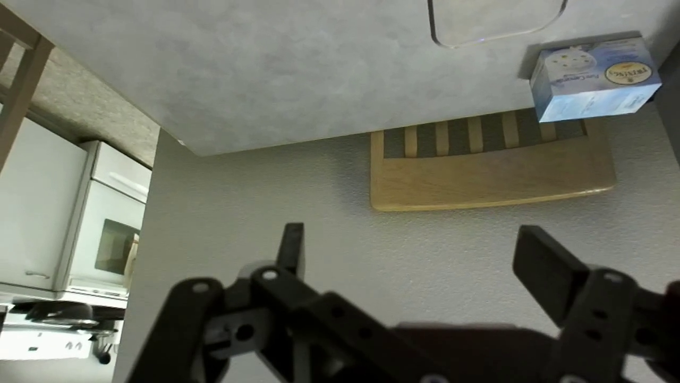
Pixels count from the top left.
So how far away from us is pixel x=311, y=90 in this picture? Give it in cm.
Estimated at 64.6 cm.
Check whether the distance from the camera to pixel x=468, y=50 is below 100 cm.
Yes.
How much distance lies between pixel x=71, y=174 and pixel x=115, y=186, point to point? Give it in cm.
About 26.0 cm.
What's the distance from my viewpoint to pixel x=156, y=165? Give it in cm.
Its depth is about 106.7 cm.
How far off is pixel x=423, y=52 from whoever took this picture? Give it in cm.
Close to 56.2 cm.
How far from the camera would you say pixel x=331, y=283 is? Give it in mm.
The camera is 805 mm from pixel x=331, y=283.
